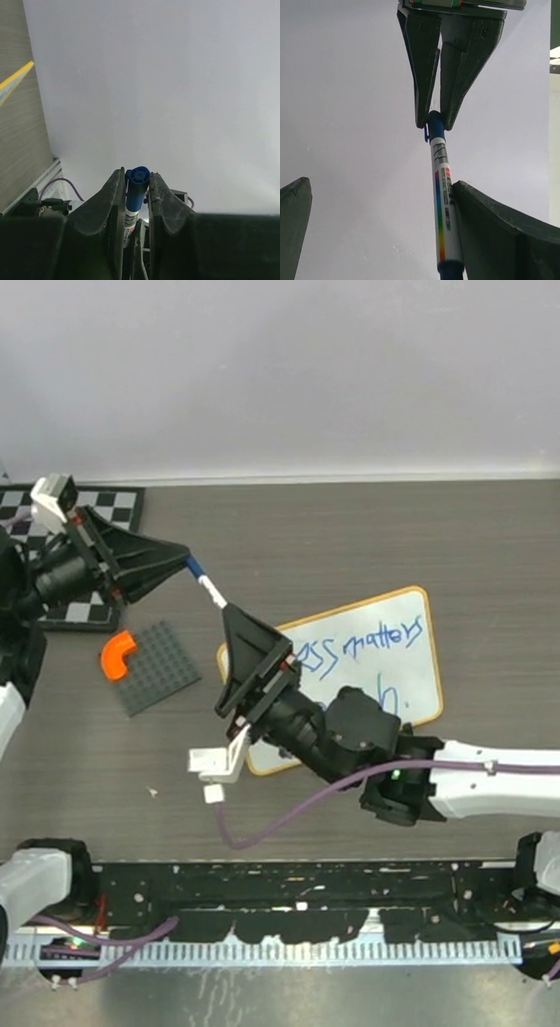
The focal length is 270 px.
[request] How far would my fingertips travel in a straight line to get to the marker at (442, 211)? Report lengths in mm.
[reply] The gap from the gripper tips to the marker at (442, 211) is around 38 millimetres.
